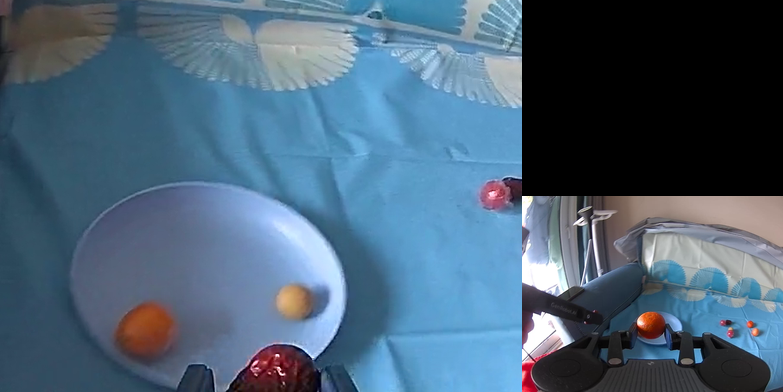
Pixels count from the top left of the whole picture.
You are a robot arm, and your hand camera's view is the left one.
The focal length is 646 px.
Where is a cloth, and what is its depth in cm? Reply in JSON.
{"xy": [459, 131], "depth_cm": 70.3}
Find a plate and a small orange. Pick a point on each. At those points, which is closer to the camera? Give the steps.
Plate: at (200, 218), depth ~ 52.5 cm
Small orange: at (144, 331), depth ~ 41.5 cm
Compare the depths: 41.5 < 52.5
Closer to the camera: small orange
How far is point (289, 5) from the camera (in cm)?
76.7
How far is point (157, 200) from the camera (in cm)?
51.7
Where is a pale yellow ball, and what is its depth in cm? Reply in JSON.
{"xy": [294, 300], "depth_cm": 46.5}
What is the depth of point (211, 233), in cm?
52.0
